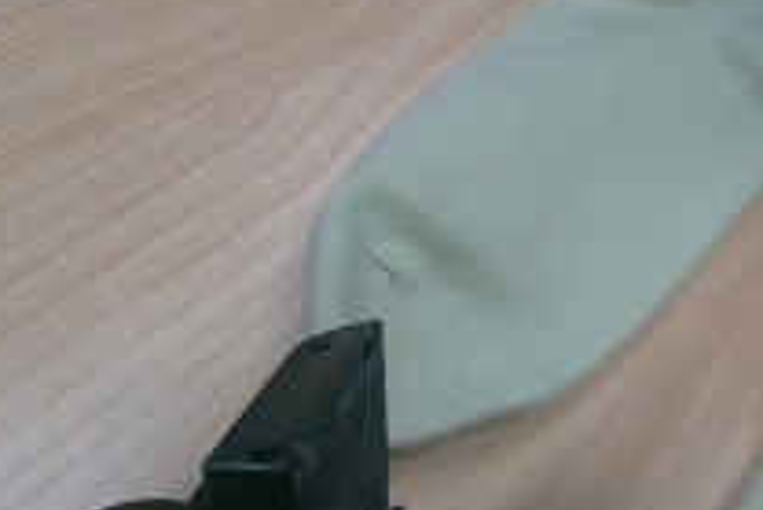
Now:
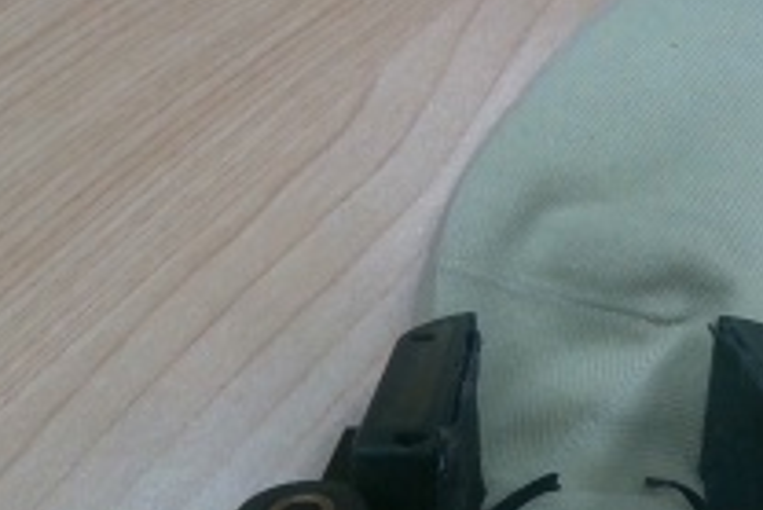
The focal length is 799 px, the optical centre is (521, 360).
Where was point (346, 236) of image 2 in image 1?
[234, 213]
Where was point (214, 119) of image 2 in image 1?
[142, 109]
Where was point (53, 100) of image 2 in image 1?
[8, 71]
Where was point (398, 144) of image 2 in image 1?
[287, 153]
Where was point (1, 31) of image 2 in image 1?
out of view
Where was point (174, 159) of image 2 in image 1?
[104, 134]
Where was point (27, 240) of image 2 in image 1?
out of view
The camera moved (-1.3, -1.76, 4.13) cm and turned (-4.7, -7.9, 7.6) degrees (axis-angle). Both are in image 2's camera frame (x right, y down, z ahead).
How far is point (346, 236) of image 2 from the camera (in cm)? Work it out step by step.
Same point in image 1: (234, 213)
Lens distortion: small
Corrected for the turn = (234, 213) rotated by (4.7, 7.9, -7.6) degrees = (329, 183)
Disparity in y = 183 − 236 = -53 px
Pixels from centre = 183 − 360 = -177 px
Depth = (focal length × move down − pixels from centre × move ahead) ÷ disparity = (799 × (-1.76) − (-177) × 4.13) ÷ (-53) = (-1406.24 − (-731.01)) ÷ (-53) = -675.23 ÷ (-53) = 12.7 cm
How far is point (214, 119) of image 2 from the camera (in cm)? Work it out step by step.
Same point in image 1: (142, 109)
Lens distortion: small
Corrected for the turn = (142, 109) rotated by (4.7, 7.9, -7.6) degrees = (229, 96)
Disparity in y = 96 − 119 = -23 px
Pixels from centre = 96 − 360 = -264 px
Depth = (focal length × move down − pixels from centre × move ahead) ÷ disparity = (799 × (-1.76) − (-264) × 4.13) ÷ (-23) = (-1406.24 − (-1090.32)) ÷ (-23) = -315.92 ÷ (-23) = 13.7 cm
